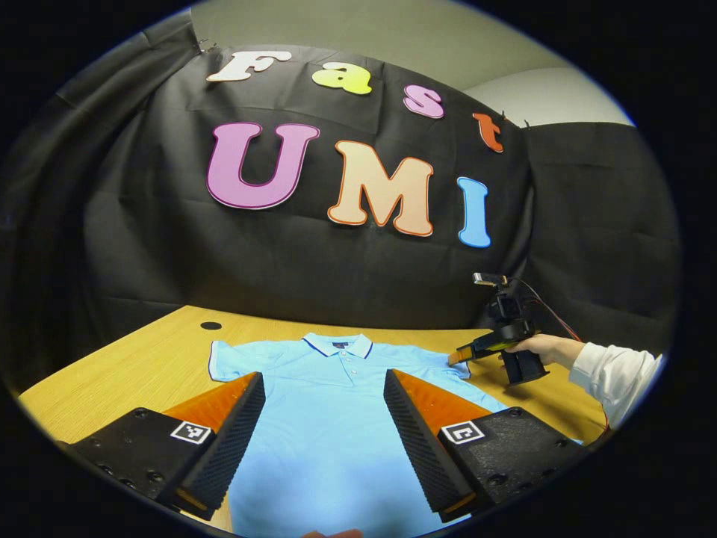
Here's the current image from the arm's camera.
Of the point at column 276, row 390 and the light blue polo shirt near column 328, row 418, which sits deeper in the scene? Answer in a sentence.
I'd go with the point at column 276, row 390.
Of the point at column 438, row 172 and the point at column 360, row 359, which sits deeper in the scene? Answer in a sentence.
I'd go with the point at column 438, row 172.
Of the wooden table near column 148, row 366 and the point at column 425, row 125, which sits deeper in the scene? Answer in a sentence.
I'd go with the point at column 425, row 125.
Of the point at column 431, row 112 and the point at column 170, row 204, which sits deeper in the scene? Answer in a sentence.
I'd go with the point at column 431, row 112.
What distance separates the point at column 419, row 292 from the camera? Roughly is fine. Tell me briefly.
Roughly 71 centimeters.
